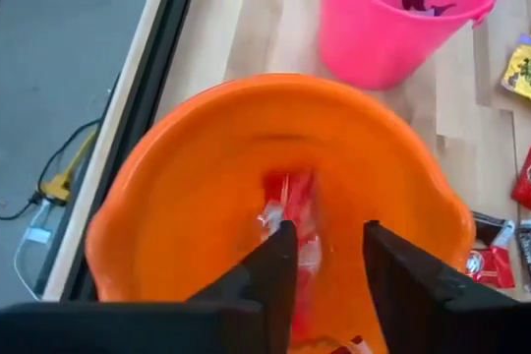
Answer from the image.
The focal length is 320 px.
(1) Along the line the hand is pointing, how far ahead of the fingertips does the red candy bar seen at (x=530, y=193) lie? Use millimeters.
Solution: Something like 182 mm.
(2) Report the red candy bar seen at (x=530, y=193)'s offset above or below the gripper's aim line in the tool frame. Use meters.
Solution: The gripper's vertical error to the red candy bar seen at (x=530, y=193), expressed in its own frame, is 0.059 m down.
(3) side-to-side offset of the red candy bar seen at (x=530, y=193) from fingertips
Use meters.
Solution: Roughly 0.205 m to the right for the red candy bar seen at (x=530, y=193).
